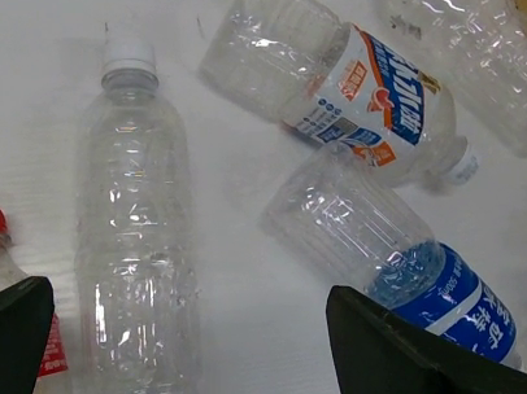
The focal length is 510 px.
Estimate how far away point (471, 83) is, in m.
0.406
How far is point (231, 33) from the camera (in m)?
0.294
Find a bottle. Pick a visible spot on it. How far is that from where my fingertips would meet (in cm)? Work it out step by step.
Where the fingertips would meet: at (186, 292), depth ≈ 14.9 cm
Bottle: at (309, 71), depth ≈ 29.9 cm
Ahead = object depth − fingertip depth = 29.9 − 14.9 = 15.0 cm
Right of the fingertips ≈ 6.6 cm
Down from the fingertips ≈ -11.3 cm
Total distance = √(ahead² + right² + down²) = √(15.0² + 6.6² + (-11.3)²) = 19.9 cm
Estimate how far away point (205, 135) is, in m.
0.334
